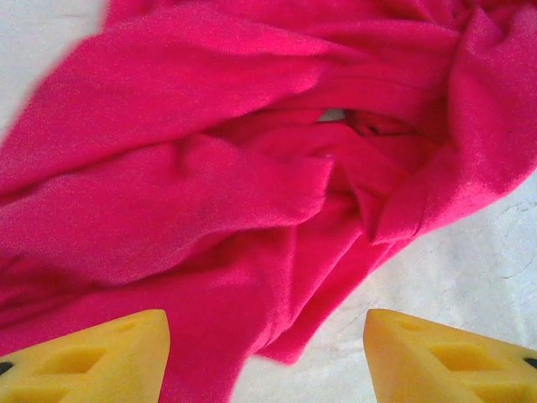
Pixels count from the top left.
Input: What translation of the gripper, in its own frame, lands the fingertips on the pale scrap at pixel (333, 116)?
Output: right: 0.046m; up: 0.028m; forward: 0.154m
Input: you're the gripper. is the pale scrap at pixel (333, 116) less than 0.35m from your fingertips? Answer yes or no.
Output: yes
